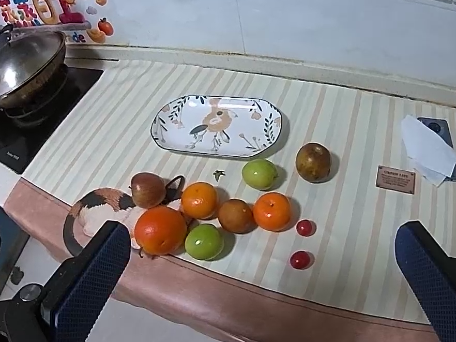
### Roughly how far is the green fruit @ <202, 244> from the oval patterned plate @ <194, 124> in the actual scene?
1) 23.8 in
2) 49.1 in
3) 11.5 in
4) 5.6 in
3)

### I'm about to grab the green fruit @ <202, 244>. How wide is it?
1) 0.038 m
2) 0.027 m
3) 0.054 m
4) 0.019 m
3)

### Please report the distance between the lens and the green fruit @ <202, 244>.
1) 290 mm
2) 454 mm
2)

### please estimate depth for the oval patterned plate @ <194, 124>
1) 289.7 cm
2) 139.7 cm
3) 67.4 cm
3)

